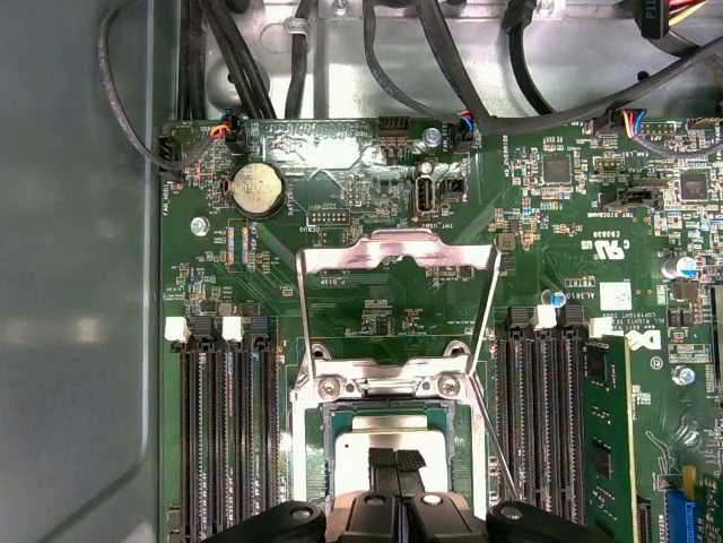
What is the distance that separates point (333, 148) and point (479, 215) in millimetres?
65

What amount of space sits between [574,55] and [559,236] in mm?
87

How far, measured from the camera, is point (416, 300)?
0.590ft

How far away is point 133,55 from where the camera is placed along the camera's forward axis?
16.2 cm

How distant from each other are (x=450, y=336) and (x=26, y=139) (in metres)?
0.149

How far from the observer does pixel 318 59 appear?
0.200 metres

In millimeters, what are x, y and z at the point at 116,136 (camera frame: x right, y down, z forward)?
(-84, -49, 153)

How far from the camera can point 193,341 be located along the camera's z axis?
0.167m

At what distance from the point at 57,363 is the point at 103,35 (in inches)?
4.01

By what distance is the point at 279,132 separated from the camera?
7.18 inches

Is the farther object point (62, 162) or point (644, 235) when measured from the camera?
point (644, 235)

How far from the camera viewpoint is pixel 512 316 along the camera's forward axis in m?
0.166

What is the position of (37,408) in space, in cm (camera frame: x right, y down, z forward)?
(-8.2, 3.3, 11.2)

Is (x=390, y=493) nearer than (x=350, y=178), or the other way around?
(x=390, y=493)

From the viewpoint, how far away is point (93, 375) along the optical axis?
0.448 feet

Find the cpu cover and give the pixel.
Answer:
(384, 252)

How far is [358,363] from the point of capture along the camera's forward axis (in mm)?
174

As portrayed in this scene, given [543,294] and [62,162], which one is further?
[543,294]
